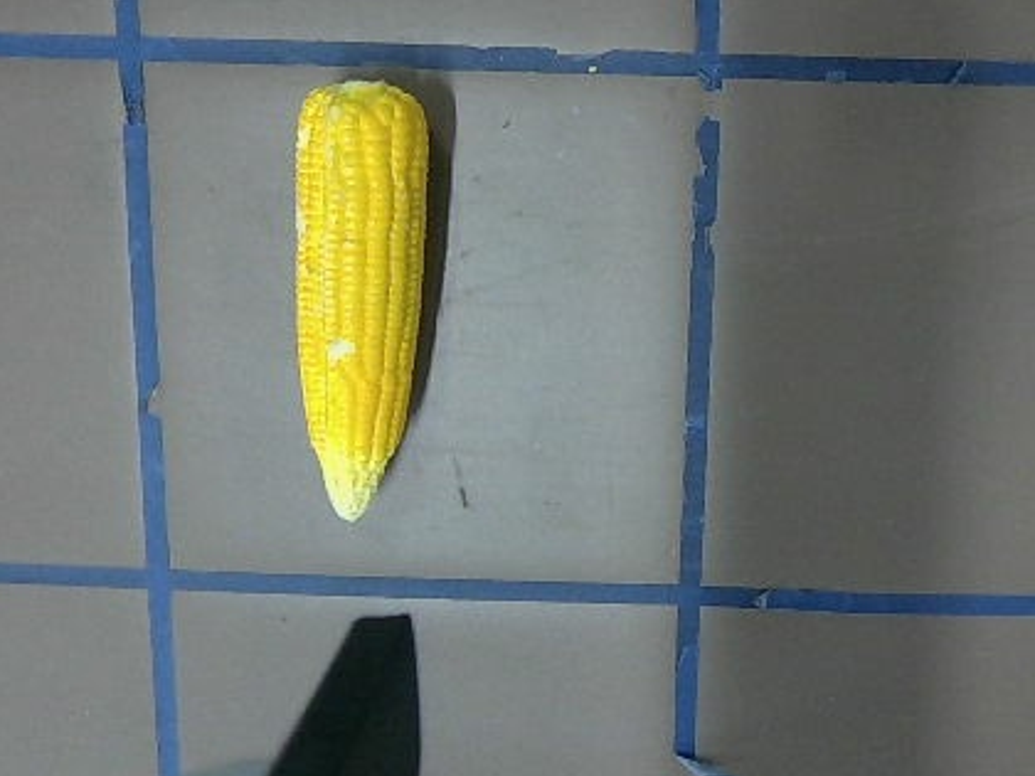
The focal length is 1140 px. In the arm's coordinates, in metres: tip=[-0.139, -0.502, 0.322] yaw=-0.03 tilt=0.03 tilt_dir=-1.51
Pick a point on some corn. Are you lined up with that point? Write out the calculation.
Corn: pixel (361, 126)
Where the gripper would land: (699, 250)
Offset right in the image ~ -0.128 m
Offset up in the image ~ 0.058 m
Image right, in the arm's axes = (cos(yaw), sin(yaw)) = (cos(-0.03), sin(-0.03)) = (1.000, -0.030)
Image up, in the arm's axes = (-sin(yaw), cos(yaw)) = (0.030, 1.000)
Move = offset right * image right + offset up * image up = -0.128 * (1.000, -0.030) + 0.058 * (0.030, 1.000) = (-0.126, 0.062) m
New position = tip + move = (-0.139, -0.502) + (-0.126, 0.062) = (-0.265, -0.440) m
Distance to move = sqrt((-0.126)**2 + 0.062**2) = 0.140 m
Lined up (within 0.02 m)? 0.140 >= 0.02, so no
